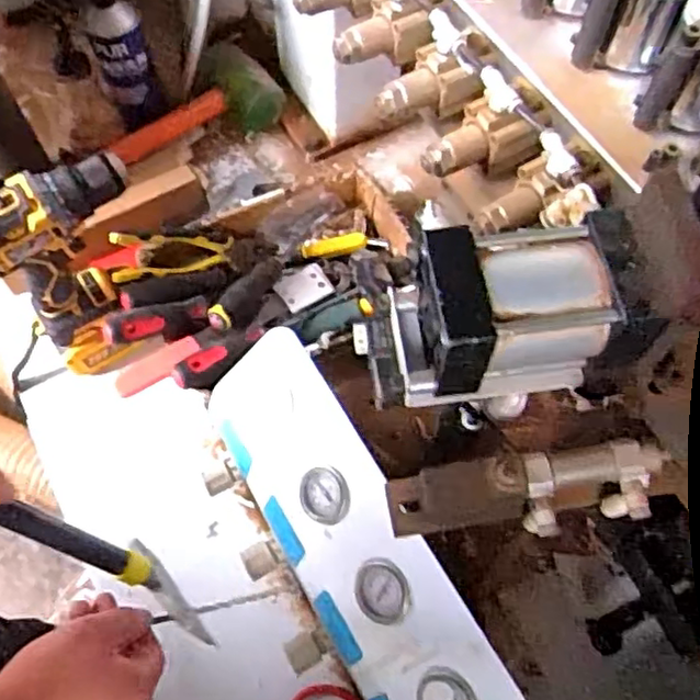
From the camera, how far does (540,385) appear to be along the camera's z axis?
427mm

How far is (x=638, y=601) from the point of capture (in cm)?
65.3

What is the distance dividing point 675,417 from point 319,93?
0.615 metres

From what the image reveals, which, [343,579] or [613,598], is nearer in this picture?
[343,579]

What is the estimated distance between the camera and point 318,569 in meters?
0.568

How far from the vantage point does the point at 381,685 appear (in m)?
0.536

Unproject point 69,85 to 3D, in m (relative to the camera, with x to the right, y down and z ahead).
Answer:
(-0.346, -0.327, 0.856)

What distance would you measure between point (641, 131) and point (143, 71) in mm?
587

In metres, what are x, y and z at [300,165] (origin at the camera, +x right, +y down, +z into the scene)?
(-0.065, -0.240, 0.902)

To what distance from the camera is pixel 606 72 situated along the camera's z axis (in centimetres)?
54.4

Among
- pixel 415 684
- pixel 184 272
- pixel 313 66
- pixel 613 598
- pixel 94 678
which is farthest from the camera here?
pixel 313 66

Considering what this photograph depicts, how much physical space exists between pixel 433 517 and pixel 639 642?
0.332m

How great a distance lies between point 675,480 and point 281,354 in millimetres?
324

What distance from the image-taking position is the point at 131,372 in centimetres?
69.1

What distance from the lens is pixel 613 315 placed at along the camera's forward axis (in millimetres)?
369

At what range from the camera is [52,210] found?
580 mm

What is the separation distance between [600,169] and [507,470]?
248 mm

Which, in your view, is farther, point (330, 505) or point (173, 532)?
point (173, 532)

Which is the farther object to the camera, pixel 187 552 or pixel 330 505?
pixel 187 552

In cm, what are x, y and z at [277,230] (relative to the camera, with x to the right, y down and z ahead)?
(-8.7, -14.2, 83.0)

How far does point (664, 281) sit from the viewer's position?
36.6cm

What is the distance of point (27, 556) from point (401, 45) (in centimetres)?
110.8

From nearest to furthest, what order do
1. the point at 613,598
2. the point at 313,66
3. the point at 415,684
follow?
1. the point at 415,684
2. the point at 613,598
3. the point at 313,66
